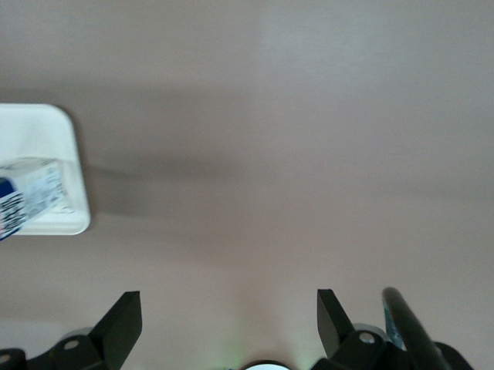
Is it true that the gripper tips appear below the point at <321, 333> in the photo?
No.
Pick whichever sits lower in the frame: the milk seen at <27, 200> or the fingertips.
The fingertips.
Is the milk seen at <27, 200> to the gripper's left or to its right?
Left.
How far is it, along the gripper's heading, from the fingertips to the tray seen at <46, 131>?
30.0 centimetres.
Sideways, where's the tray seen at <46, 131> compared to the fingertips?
Left 29.2 centimetres.
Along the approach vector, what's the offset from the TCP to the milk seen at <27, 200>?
24.4 centimetres.
